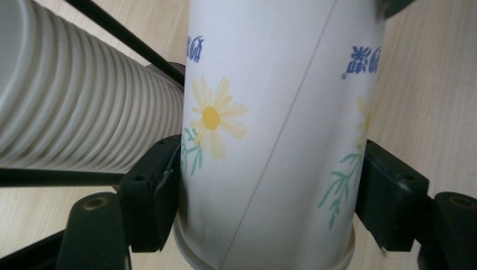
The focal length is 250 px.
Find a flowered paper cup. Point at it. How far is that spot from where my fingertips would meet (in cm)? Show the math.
Where the fingertips would meet: at (259, 151), depth ~ 11.4 cm
Flowered paper cup: at (284, 54), depth ~ 4.7 cm
Forward = object depth - fingertip depth = 4.7 - 11.4 = -6.7 cm
Right of the fingertips ~ -0.1 cm
Down from the fingertips ~ -2.3 cm
Distance = sqrt(forward**2 + right**2 + down**2) = sqrt((-6.7)**2 + (-0.1)**2 + (-2.3)**2) = 7.1 cm
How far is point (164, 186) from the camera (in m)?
0.068
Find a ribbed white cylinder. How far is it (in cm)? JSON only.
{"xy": [90, 107], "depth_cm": 10.2}
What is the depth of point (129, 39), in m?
0.113
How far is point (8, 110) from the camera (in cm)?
7.9
